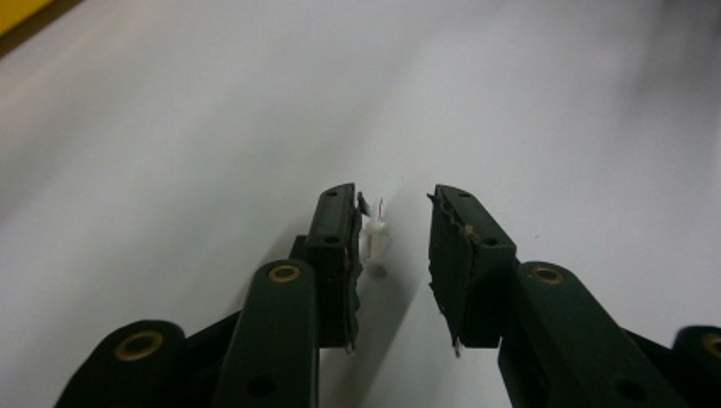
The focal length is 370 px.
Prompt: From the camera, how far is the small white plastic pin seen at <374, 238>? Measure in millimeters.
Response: 126 mm, roughly.

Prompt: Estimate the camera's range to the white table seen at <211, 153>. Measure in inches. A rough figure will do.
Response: Close to 5 in.

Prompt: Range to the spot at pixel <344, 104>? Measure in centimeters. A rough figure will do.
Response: Maybe 15 cm.

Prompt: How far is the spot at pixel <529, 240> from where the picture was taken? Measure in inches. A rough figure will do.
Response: Approximately 5 in.

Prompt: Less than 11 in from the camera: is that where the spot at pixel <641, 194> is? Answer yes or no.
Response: Yes.

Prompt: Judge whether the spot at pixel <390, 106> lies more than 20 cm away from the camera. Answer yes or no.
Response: No.

